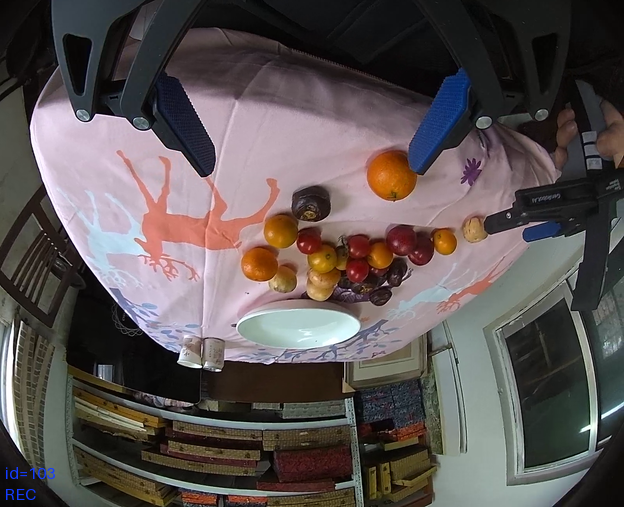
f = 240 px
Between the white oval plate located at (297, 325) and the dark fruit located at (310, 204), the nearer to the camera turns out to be the dark fruit.
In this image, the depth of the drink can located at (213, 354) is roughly 0.57 meters.
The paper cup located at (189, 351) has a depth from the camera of 0.55 meters.
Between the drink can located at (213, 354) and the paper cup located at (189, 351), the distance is 0.07 meters.
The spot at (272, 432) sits 1.04 meters from the camera.
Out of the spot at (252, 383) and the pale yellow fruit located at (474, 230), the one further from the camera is the spot at (252, 383).
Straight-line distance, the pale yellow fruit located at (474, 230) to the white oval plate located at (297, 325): 0.40 meters.
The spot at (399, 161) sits 0.18 meters from the camera.
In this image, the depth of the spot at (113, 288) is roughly 0.35 meters.
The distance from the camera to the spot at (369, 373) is 1.34 meters.
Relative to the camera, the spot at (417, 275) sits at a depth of 0.40 meters.
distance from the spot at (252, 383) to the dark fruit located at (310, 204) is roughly 1.34 meters
